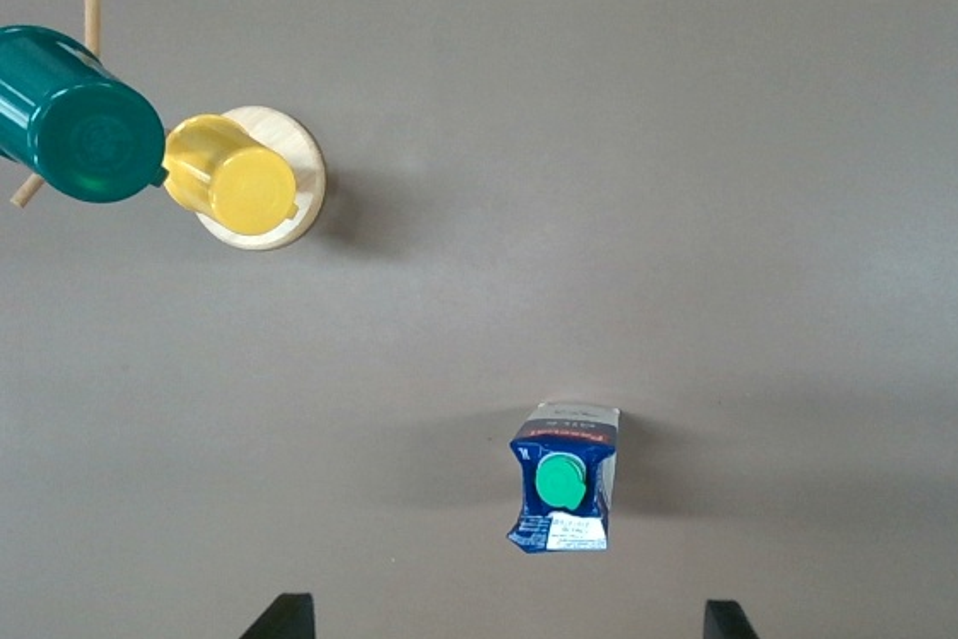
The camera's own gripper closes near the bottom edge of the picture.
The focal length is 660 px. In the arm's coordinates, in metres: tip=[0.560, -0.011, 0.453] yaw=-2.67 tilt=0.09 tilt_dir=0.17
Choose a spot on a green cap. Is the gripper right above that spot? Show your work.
Green cap: at (559, 474)
Going straight down, the gripper lands at: (573, 458)
Gap right in the picture ≈ -0.009 m
Gap up in the picture ≈ -0.010 m
Picture right, in the arm's axes = (cos(yaw), sin(yaw)) = (cos(-2.67), sin(-2.67)) = (-0.891, -0.454)
Picture up, in the arm's axes = (-sin(yaw), cos(yaw)) = (0.454, -0.891)
Move = gap right * picture right + gap up * picture up = -0.009 * (-0.891, -0.454) + (-0.010) * (0.454, -0.891) = (0.003, 0.013) m
Goal = tip + move = (0.560, -0.011) + (0.003, 0.013) = (0.563, 0.002) m
Length of the move = sqrt(0.003^2 + 0.013^2) = 0.013 m
Lined up (within 0.02 m)? 0.013 < 0.02, so yes
